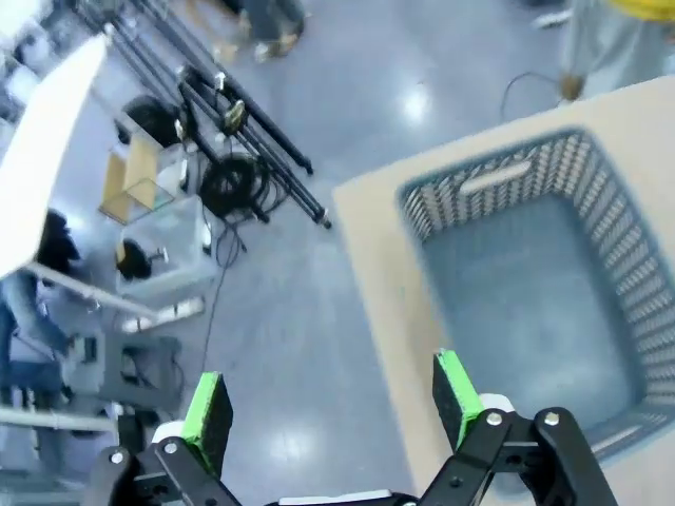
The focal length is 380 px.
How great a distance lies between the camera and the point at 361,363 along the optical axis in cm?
129.9

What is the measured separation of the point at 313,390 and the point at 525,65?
174.6cm

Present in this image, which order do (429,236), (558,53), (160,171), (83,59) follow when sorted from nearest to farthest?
1. (429,236)
2. (83,59)
3. (558,53)
4. (160,171)

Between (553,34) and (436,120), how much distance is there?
925 mm

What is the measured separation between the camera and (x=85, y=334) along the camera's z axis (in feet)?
3.95

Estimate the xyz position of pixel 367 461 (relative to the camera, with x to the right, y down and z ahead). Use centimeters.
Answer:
(10.2, 69.7, 116.4)

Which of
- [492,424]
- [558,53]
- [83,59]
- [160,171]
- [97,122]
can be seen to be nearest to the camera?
[492,424]

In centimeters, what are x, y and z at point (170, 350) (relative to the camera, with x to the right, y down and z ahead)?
(-73.0, 41.4, 152.6)

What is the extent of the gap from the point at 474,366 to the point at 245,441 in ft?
4.00

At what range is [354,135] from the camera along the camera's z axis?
5.528ft

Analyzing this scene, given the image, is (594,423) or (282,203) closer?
(594,423)

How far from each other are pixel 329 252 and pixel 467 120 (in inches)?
32.63

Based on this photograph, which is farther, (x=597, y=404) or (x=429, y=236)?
(x=429, y=236)

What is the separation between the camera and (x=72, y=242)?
1965mm

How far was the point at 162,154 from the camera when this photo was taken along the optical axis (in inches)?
76.05

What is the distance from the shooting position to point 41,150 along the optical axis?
1027 mm

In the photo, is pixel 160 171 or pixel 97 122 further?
pixel 97 122

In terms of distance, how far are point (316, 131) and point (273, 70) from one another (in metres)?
0.66

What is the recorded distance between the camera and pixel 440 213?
411mm

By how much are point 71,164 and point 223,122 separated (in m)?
2.60

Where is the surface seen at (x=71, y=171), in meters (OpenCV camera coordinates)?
(-2.254, -0.717, 2.626)

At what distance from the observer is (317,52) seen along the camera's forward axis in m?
2.01

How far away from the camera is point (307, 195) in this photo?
1374mm
